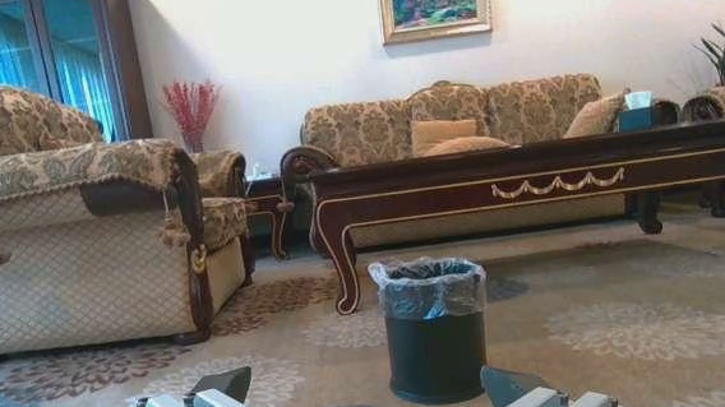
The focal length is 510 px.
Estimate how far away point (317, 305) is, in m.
1.973
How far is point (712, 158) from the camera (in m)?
1.706
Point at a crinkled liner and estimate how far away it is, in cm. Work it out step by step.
Position in the image: (426, 287)
Opposite edges: (379, 288), (485, 288)
Size in the image = 485 - 379 = 106 px
Real size ~ 22.2 cm
Distance from the camera = focal length * real size / size in the image = 510 * 22.2 / 106 = 106.8 cm
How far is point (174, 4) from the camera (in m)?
3.617
